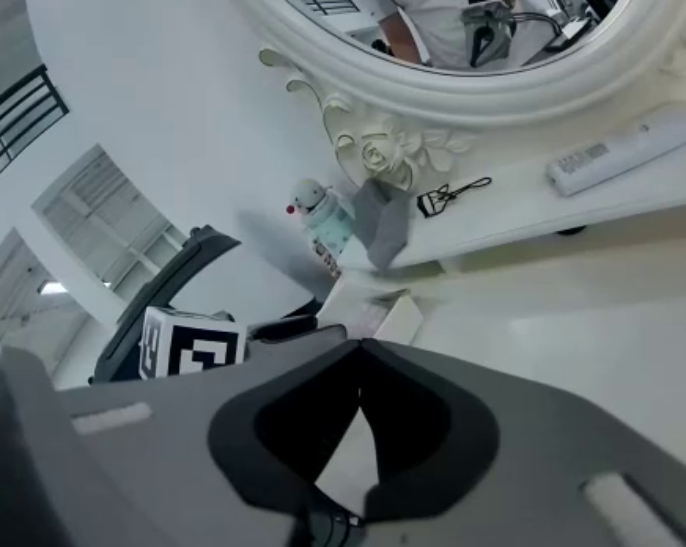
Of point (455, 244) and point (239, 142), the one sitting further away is point (239, 142).
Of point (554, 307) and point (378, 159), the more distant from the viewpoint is point (378, 159).
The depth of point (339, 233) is 0.445 m.
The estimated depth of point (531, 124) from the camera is 0.179 m.
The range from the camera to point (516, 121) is 0.182 m.
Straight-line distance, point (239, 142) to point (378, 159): 0.360 m.
